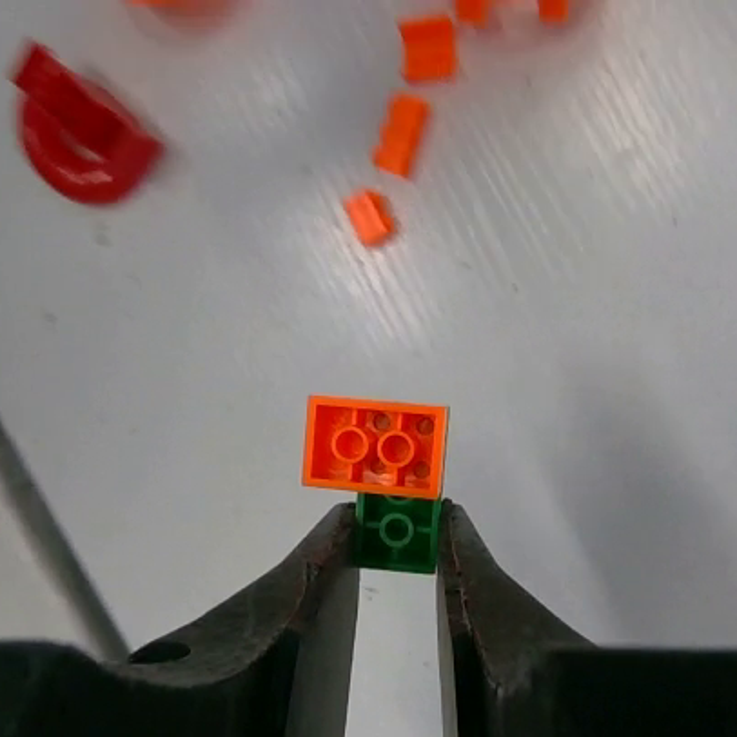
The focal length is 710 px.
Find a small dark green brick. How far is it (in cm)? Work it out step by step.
Location: (398, 527)
Endpoints: (356, 530), (437, 537)
Size in pixels = sqrt((437 - 356)**2 + (537 - 530)**2) = 81 px
Actual size ~ 1.5 cm
Distance = focal length * actual size / size in pixels = 710 * 1.5 / 81 = 13.1 cm
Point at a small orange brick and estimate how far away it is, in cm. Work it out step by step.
Location: (369, 213)
Endpoints: (359, 190), (381, 242)
Size in pixels = sqrt((381 - 359)**2 + (242 - 190)**2) = 56 px
Actual size ~ 1.8 cm
Distance = focal length * actual size / size in pixels = 710 * 1.8 / 56 = 22.8 cm
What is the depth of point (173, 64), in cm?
24.3
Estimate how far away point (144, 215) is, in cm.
25.6
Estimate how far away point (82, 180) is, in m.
0.249
